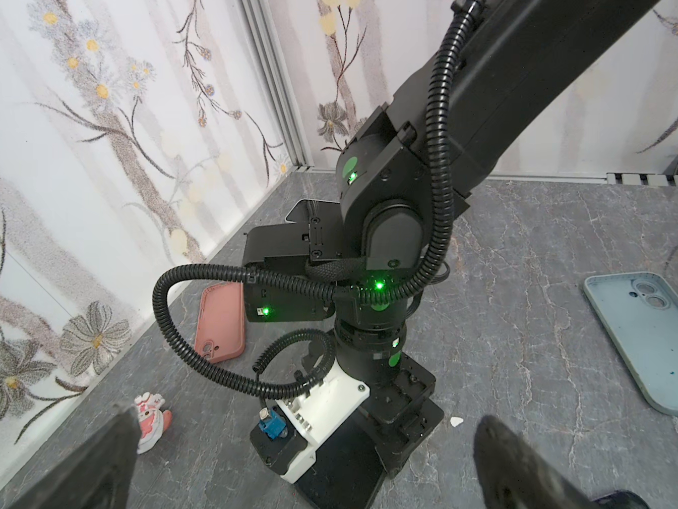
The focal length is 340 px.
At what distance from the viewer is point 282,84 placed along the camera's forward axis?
30.72 inches

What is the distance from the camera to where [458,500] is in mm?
319

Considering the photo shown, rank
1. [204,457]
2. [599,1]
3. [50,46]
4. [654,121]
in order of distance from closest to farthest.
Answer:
[599,1], [204,457], [50,46], [654,121]

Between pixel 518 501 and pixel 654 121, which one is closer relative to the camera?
pixel 518 501

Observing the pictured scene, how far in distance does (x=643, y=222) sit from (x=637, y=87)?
21.4cm

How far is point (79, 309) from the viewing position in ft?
1.611

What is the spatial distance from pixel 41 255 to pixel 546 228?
0.727 meters

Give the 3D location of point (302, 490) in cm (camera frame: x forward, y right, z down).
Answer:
(33.9, -3.7, 21.2)

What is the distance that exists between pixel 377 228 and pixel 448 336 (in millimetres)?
288

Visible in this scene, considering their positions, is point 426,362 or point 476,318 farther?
point 476,318

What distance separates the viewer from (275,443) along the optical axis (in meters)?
0.262

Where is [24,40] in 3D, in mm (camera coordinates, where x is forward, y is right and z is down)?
(388, -413, -263)

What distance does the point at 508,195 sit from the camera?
59.0 cm

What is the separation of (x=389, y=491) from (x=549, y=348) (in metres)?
0.221

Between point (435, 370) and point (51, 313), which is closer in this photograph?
point (435, 370)

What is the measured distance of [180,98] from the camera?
1.963ft

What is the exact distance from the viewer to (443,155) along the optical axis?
0.556ft

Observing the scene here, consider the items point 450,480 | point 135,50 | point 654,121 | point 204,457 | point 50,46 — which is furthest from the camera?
point 654,121

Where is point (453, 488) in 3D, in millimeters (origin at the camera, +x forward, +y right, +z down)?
(326, 100, 193)

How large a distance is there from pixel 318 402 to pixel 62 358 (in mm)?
453

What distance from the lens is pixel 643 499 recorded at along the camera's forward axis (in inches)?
11.84

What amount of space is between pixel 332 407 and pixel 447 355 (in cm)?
19.3

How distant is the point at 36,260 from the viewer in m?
0.435
